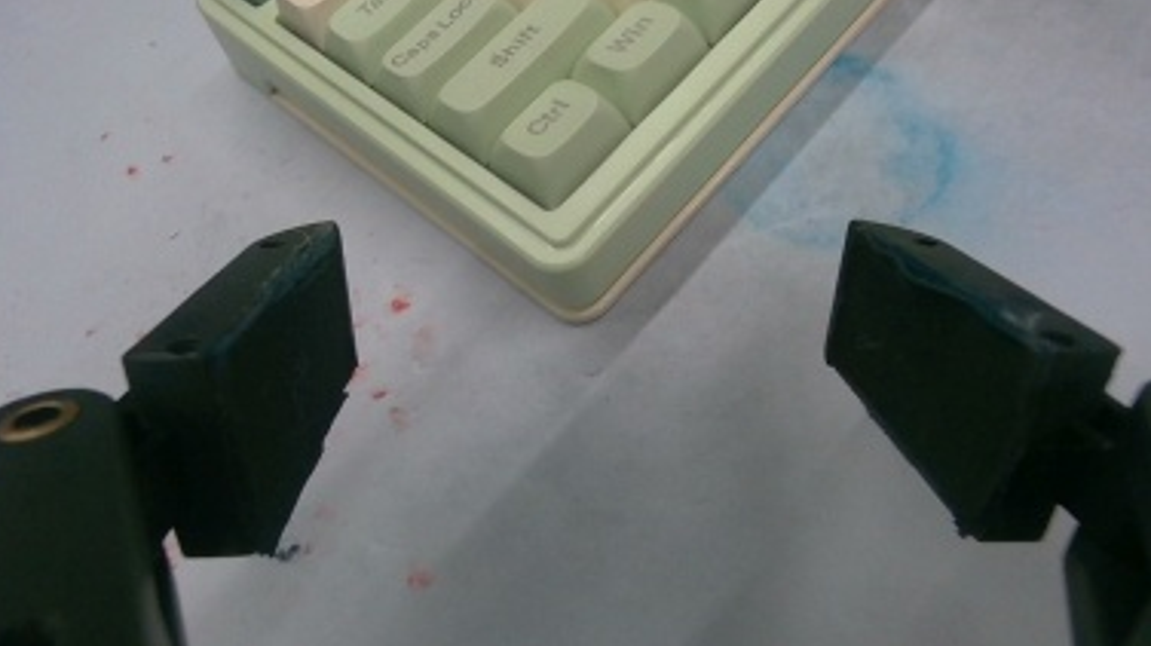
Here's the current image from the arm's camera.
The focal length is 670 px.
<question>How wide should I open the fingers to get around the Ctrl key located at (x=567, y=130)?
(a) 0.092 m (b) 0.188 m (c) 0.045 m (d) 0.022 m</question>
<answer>(d) 0.022 m</answer>
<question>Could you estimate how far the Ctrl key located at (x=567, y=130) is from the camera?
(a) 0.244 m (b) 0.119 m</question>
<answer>(b) 0.119 m</answer>
